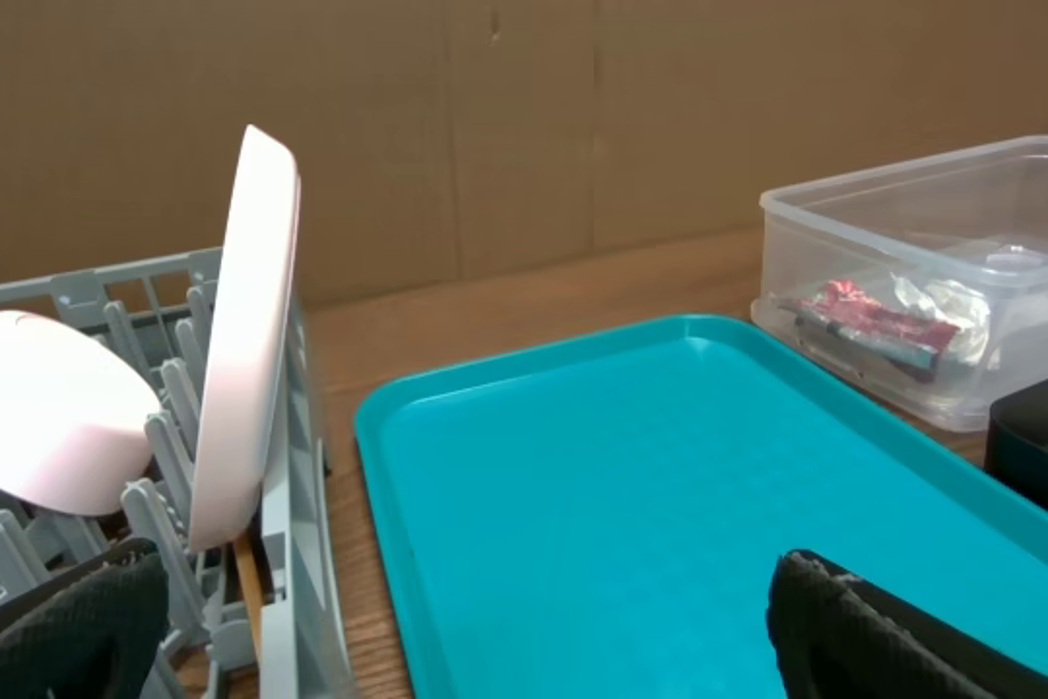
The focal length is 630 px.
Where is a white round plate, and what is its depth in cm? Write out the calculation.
Position in the image: (261, 239)
Endpoints: (221, 542), (271, 141)
Size in pixels = √((271 - 221)² + (542 - 141)²) = 404 px
True size ≈ 14.5 cm
Distance = focal length · true size / size in pixels = 630 · 14.5 / 404 = 22.6 cm
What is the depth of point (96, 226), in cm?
51.6
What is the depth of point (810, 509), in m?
0.328
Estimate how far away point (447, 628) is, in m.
0.284
